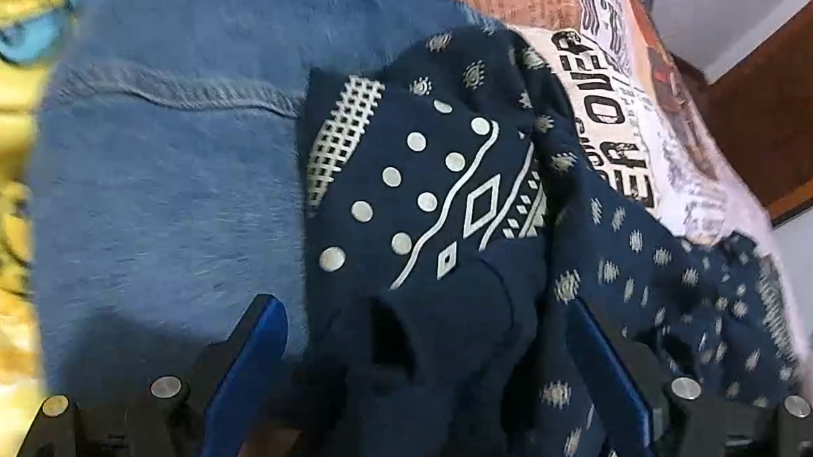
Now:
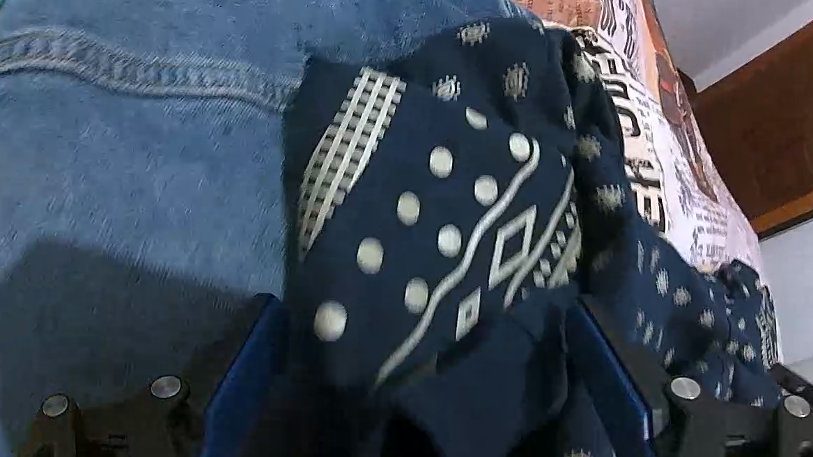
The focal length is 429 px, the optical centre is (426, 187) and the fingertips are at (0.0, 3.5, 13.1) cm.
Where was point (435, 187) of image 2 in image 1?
[413, 162]
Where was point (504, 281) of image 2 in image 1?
[477, 234]
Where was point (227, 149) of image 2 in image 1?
[253, 145]
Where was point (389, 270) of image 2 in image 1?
[378, 225]
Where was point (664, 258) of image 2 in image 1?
[634, 219]
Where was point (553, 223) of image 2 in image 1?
[517, 187]
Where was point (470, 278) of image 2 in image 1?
[446, 230]
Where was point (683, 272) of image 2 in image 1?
[661, 234]
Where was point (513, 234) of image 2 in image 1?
[481, 195]
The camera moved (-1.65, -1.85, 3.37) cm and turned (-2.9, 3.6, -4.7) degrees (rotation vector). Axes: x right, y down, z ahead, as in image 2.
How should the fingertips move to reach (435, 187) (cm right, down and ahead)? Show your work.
In image 1: (413, 162)
Lens distortion: small
With the camera's turn undone = (413, 162) rotated by (2.9, -3.6, 4.7) degrees = (389, 138)
Shift in y = 138 - 187 = -49 px
Pixels from centre = 138 - 187 = -49 px
Depth = (focal length * move down - pixels from centre * move ahead) / shift = (429 * (-1.85) - (-49) * 3.37) / (-49) = (-793.65 - (-165.13)) / (-49) = -628.52 / (-49) = 12.8 cm
Right of the camera = (x - centre x) * depth / focal length = (435 - 426) * 12.8 / 429 = 0.3 cm
Down from the camera = (y - centre y) * depth / focal length = (187 - 187) * 12.8 / 429 = 0.0 cm
Offset = (right, down, depth) - fingertips = (0.3, 0.0, 12.8) - (0.0, 3.5, 13.1) = (0.3, -3.5, -0.3) cm
If I closed now, would that point be between the fingertips? no
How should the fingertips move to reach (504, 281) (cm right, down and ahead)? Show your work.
In image 1: (477, 234)
Lens distortion: small
With the camera's turn undone = (477, 234) rotated by (2.9, -3.6, 4.7) degrees = (447, 215)
Shift in y = 215 - 281 = -66 px
Pixels from centre = 215 - 187 = 28 px
Depth = (focal length * move down - pixels from centre * move ahead) / shift = (429 * (-1.85) - 28 * 3.37) / (-66) = (-793.65 - 94.36) / (-66) = -888.01 / (-66) = 13.5 cm
Right of the camera = (x - centre x) * depth / focal length = (504 - 426) * 13.5 / 429 = 2.5 cm
Down from the camera = (y - centre y) * depth / focal length = (281 - 187) * 13.5 / 429 = 3.0 cm
Offset = (right, down, depth) - fingertips = (2.5, 3.0, 13.5) - (0.0, 3.5, 13.1) = (2.5, -0.5, 0.4) cm
If I closed now, would that point be between the fingertips? maybe
